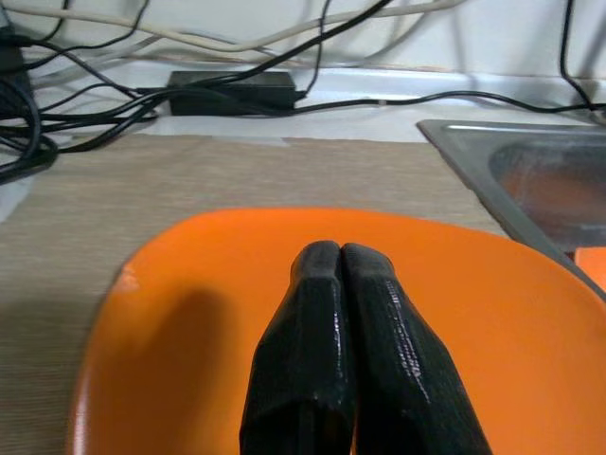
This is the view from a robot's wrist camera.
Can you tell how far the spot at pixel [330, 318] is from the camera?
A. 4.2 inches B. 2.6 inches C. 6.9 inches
B.
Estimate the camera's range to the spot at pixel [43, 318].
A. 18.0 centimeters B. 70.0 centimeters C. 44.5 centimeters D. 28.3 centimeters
A.
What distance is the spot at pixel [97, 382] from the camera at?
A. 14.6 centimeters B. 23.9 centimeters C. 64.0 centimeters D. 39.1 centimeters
A.
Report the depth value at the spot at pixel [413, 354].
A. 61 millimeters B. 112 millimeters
A.
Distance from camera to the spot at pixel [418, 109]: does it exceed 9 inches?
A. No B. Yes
B.
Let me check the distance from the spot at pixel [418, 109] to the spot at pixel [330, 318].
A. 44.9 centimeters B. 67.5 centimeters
A.
